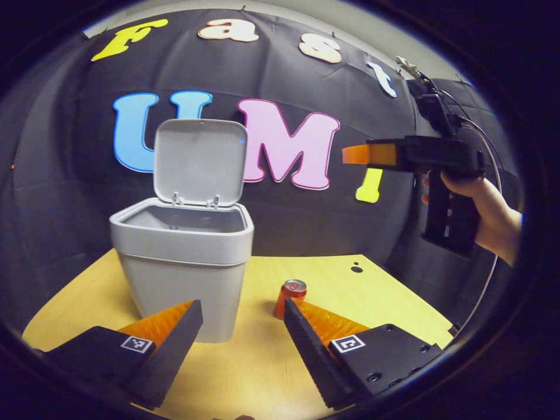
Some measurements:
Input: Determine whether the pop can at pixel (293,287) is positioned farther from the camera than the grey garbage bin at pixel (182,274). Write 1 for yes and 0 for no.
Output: 1
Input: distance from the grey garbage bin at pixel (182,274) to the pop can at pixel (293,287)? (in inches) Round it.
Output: It's about 11 inches.
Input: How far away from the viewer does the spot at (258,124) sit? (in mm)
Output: Estimated at 520 millimetres.
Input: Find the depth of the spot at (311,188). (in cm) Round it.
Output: 66 centimetres from the camera.
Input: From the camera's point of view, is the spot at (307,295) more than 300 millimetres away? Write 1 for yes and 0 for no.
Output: 1
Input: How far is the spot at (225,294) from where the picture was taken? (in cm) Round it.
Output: Somewhere near 24 centimetres.
